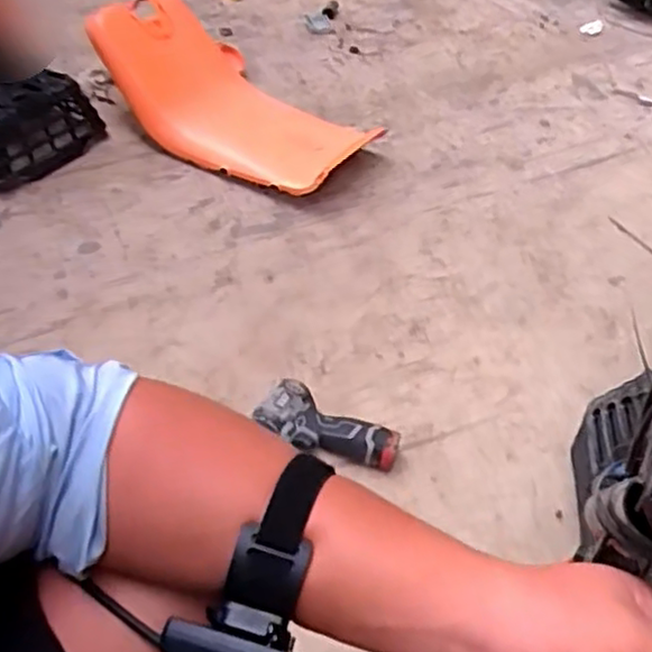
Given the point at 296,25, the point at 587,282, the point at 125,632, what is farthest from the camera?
the point at 296,25

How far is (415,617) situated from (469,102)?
178.5cm

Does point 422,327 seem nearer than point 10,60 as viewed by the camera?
Yes

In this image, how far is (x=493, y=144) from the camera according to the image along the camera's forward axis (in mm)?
1796

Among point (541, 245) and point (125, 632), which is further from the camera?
point (541, 245)

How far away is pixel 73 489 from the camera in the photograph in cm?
37.0

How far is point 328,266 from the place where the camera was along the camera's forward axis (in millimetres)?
1425

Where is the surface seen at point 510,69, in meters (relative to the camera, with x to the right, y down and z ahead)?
(0.578, -0.807, 2.238)

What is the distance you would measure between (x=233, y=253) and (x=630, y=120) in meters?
1.253

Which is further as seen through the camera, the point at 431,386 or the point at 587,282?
the point at 587,282

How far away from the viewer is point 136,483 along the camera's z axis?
0.373m

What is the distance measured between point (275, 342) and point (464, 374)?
0.326 m

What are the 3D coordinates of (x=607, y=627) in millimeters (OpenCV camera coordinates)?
(123, 132, 329)

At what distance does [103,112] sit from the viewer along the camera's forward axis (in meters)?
1.749

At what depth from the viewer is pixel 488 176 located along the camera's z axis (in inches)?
65.95

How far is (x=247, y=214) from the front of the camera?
4.926 feet

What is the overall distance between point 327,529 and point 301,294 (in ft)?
3.207

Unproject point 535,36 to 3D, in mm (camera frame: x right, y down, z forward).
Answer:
(712, -982, 2407)

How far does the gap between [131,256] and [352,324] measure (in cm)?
44.4

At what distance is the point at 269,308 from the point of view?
1.299m

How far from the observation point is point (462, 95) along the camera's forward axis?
1.956 metres

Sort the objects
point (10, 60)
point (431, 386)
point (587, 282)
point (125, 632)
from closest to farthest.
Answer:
point (125, 632)
point (431, 386)
point (587, 282)
point (10, 60)

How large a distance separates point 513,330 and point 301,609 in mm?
1038
